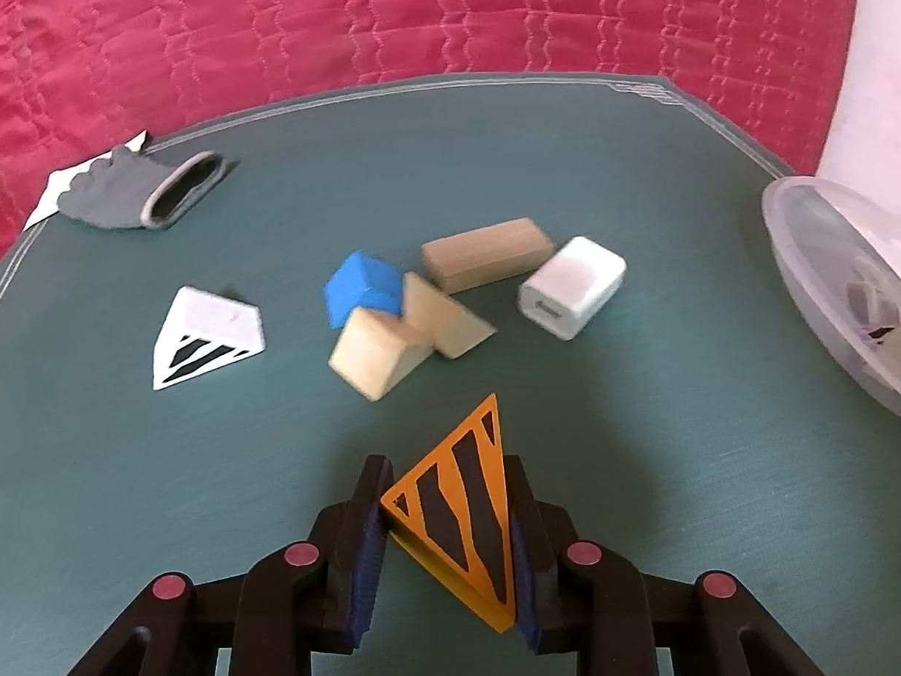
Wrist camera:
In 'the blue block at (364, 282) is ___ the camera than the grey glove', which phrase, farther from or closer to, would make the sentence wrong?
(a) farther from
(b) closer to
a
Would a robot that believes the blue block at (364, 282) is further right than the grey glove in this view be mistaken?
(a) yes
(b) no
b
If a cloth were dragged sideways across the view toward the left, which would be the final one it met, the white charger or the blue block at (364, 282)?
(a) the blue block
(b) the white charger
a
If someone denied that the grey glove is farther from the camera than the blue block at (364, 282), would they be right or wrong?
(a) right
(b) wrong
b
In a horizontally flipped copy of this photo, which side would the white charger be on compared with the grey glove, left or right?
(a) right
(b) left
b
